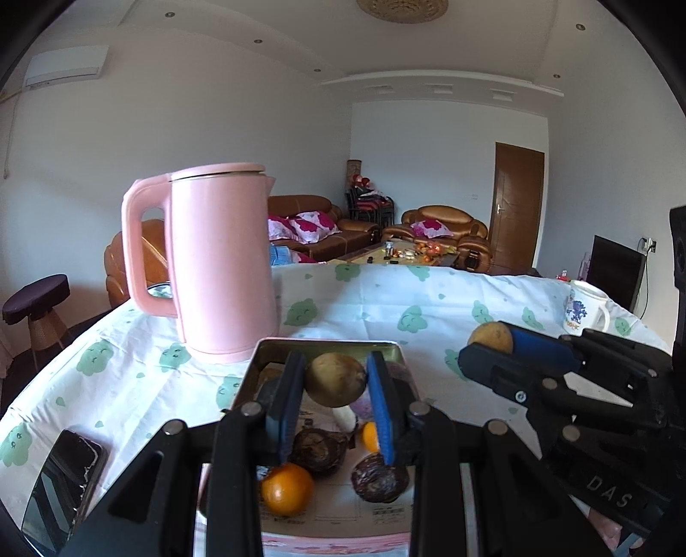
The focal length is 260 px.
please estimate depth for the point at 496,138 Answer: Its depth is about 309.7 cm.
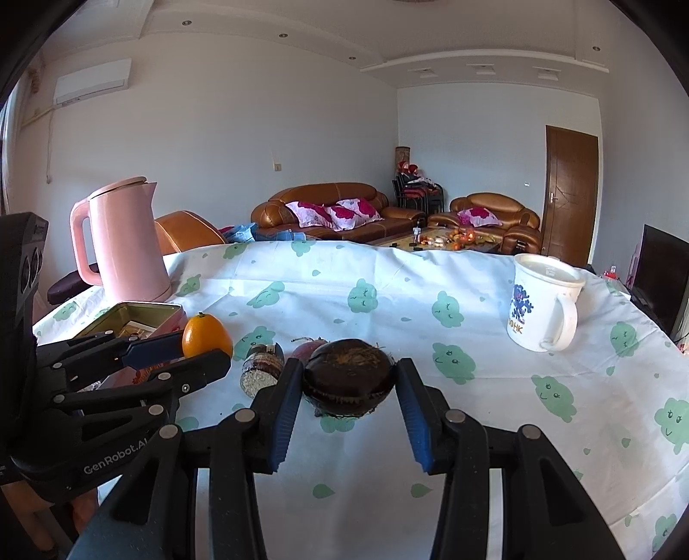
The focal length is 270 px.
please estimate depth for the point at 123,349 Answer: Its depth is about 12.1 cm.
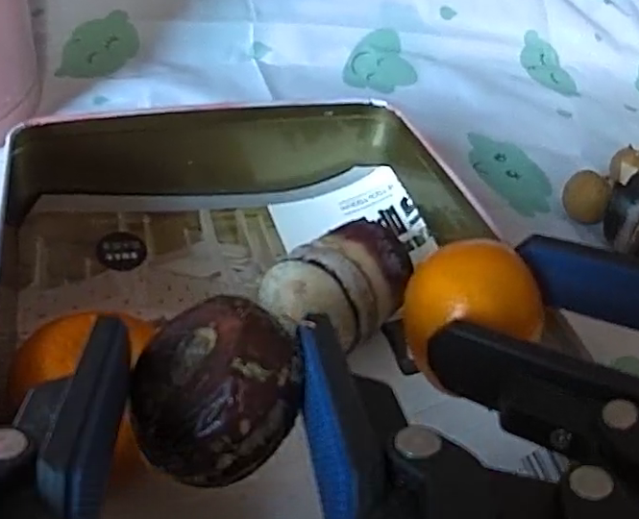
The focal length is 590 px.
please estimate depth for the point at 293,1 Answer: Its depth is about 35.7 cm.
